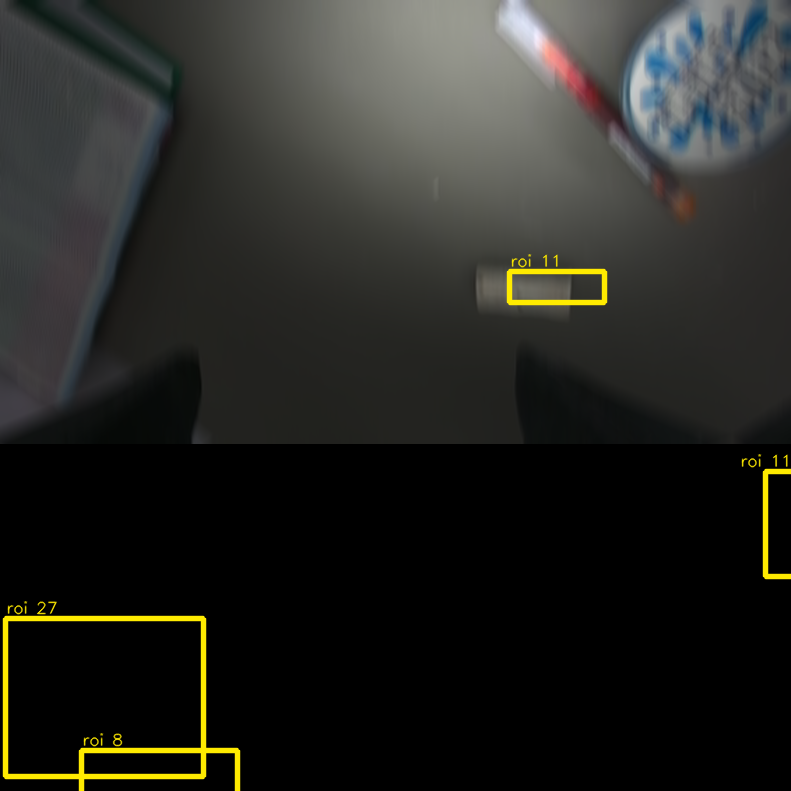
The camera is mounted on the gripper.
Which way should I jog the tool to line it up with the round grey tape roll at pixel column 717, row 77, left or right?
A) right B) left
A
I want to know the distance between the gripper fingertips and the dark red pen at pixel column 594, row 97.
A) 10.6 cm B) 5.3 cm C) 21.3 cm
C
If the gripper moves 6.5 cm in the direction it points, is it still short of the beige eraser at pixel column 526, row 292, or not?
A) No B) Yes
B
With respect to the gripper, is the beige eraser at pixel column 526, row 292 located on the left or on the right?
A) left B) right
B
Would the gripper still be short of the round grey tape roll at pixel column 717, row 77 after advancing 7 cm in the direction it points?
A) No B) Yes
B
